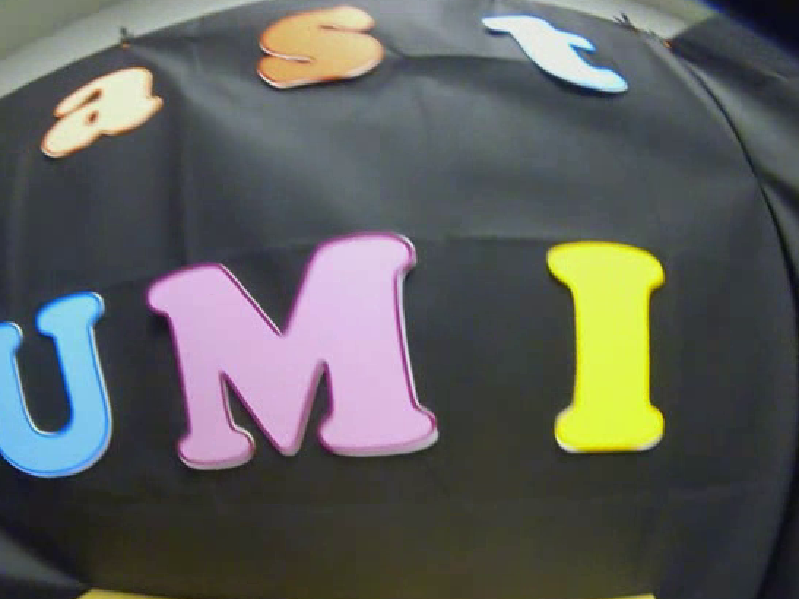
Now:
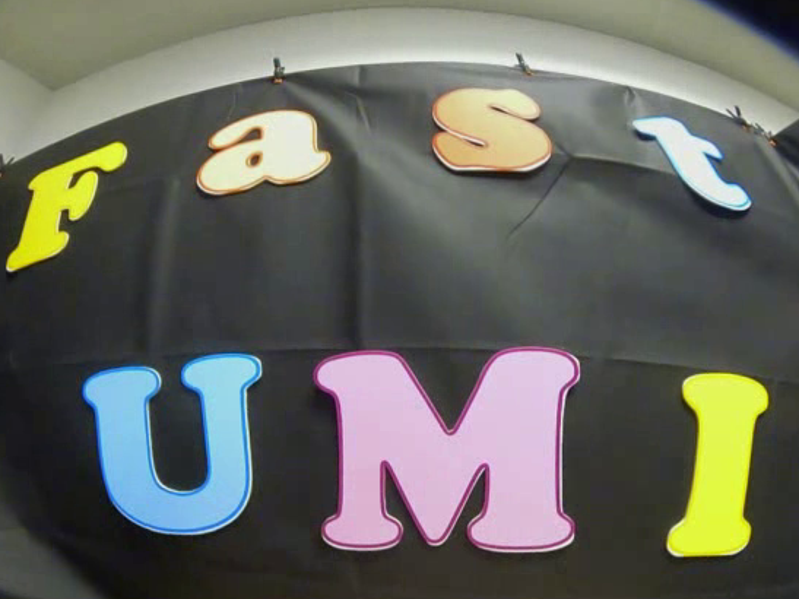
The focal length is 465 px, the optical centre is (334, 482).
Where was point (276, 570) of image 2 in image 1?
[152, 500]
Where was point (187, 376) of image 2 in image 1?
[41, 323]
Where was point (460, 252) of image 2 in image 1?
[281, 158]
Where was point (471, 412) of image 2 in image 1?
[300, 310]
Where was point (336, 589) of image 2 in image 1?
[210, 513]
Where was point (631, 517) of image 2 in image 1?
[508, 410]
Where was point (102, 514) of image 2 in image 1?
[2, 469]
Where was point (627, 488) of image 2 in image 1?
[496, 377]
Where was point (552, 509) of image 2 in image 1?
[406, 402]
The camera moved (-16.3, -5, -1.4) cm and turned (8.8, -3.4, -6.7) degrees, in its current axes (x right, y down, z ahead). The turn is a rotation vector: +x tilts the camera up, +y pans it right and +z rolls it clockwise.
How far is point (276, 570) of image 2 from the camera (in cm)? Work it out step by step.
In image 1: (152, 500)
Lens distortion: too large to triangulate
Depth ≈ 70.6 cm
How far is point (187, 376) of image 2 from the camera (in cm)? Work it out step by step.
In image 1: (41, 323)
Lens distortion: too large to triangulate
Depth ≈ 66.5 cm
